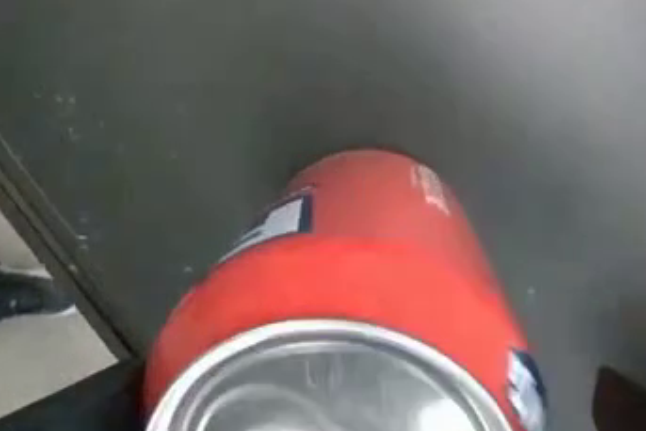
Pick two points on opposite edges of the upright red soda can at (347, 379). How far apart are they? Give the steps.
Physical size ~ 5.8 cm
Edges: (145, 379), (539, 379)
Size in the image = 539 - 145 = 394 px
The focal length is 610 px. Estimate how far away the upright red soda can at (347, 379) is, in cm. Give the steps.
Depth = focal length * physical size / size in the image = 610 * 5.8 / 394 = 9.0 cm
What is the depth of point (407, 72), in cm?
17.8
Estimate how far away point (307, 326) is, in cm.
7.8
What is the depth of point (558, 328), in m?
0.199
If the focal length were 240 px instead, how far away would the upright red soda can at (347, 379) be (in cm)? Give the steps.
Depth = focal length * physical size / size in the image = 240 * 5.8 / 394 = 3.5 cm
